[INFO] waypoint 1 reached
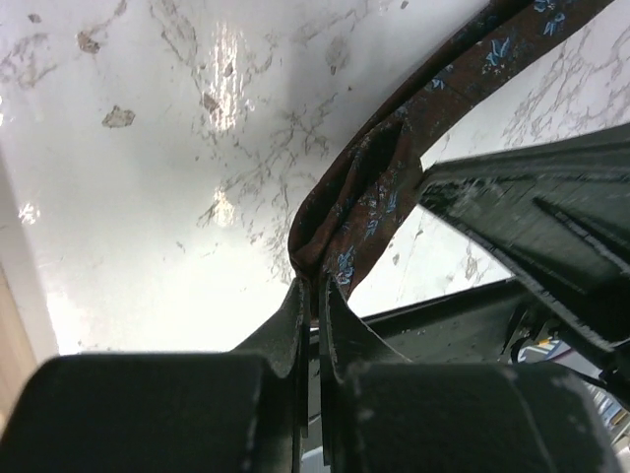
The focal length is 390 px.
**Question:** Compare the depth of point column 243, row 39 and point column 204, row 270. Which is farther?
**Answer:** point column 204, row 270

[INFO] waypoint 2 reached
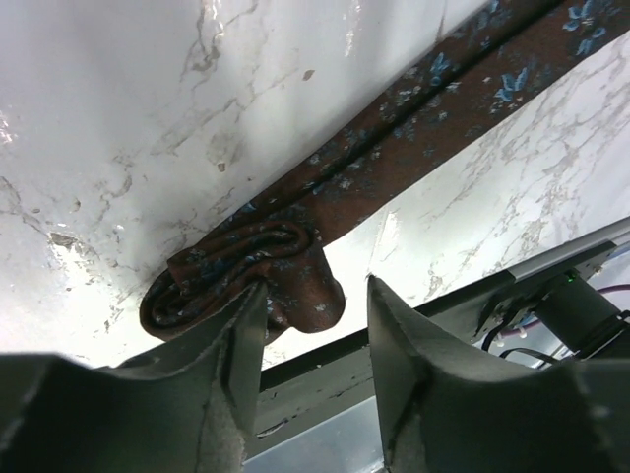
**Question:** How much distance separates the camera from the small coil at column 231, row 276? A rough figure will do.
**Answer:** approximately 0.15 meters

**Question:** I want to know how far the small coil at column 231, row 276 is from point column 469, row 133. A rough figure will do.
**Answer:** approximately 0.11 meters

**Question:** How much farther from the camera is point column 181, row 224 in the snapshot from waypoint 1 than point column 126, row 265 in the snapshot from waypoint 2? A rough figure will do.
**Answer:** 0.03 meters

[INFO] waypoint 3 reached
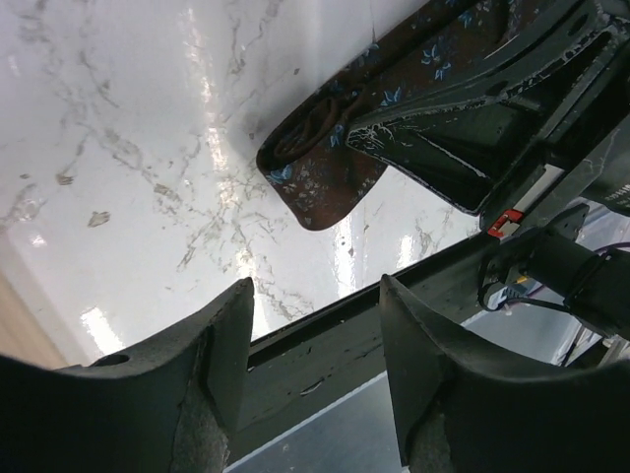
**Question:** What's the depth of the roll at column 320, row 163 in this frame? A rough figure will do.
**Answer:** approximately 0.20 meters

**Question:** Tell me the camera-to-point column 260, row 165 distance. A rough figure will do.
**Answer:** approximately 0.21 meters

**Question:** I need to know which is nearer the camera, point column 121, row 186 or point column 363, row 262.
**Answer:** point column 121, row 186

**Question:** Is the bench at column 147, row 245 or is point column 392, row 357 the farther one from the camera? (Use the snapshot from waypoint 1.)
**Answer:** the bench at column 147, row 245

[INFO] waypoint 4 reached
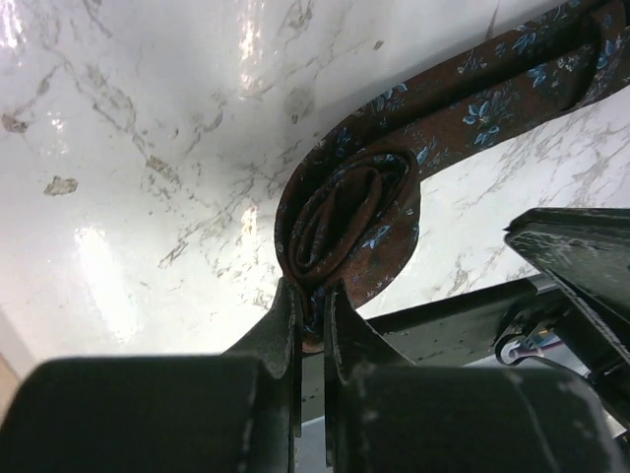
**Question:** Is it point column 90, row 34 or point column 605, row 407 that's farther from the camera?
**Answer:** point column 605, row 407

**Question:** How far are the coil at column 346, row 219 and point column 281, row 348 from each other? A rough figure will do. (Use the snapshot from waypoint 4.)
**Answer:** approximately 0.07 meters

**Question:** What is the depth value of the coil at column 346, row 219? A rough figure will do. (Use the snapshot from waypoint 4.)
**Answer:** approximately 0.14 meters

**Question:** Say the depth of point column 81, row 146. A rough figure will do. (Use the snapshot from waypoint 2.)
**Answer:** approximately 0.11 meters

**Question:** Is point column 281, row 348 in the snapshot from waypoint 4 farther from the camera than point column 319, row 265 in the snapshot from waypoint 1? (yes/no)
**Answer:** no

